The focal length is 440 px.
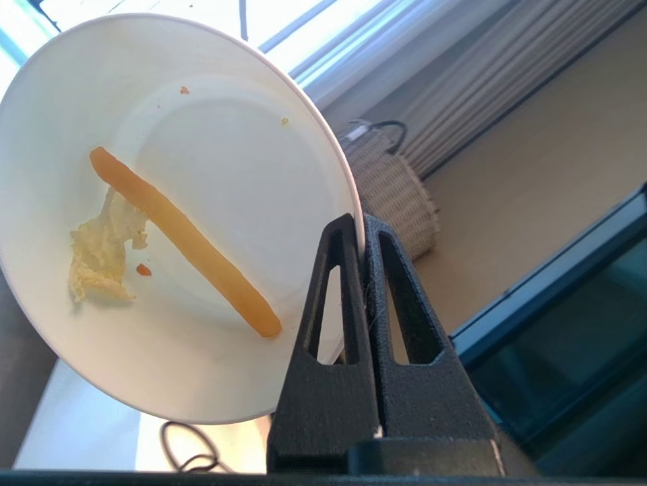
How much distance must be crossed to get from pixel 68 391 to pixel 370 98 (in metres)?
1.088

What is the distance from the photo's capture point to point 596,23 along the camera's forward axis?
128.1cm

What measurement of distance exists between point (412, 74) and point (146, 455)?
3.833 ft

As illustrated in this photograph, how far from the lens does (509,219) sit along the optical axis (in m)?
1.166

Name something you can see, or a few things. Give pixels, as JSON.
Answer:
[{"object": "white dish", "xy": [160, 216]}, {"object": "orange stick", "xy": [184, 241]}]

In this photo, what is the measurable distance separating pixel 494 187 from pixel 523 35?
17.82 inches

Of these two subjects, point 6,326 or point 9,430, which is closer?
point 9,430

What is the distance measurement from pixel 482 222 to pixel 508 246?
0.345ft

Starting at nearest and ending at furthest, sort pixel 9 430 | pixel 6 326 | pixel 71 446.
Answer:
pixel 71 446, pixel 9 430, pixel 6 326

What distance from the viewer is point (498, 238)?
1.133 metres

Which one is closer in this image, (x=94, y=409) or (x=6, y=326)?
(x=94, y=409)

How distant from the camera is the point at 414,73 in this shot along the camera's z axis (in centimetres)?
129.5

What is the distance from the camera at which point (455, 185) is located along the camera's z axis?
4.394 feet

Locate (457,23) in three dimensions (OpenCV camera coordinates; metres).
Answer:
(0.383, -0.628, 1.245)

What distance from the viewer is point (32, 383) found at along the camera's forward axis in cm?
112.3

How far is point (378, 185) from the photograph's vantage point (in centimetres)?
117.4

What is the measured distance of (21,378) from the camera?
1.101m

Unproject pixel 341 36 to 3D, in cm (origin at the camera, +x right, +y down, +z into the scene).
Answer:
(5.3, -63.7, 134.5)
